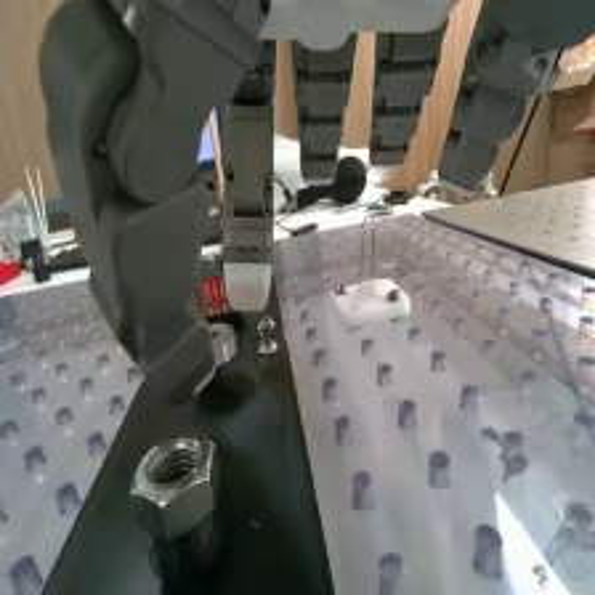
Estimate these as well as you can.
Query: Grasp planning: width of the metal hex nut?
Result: 1.9 cm.
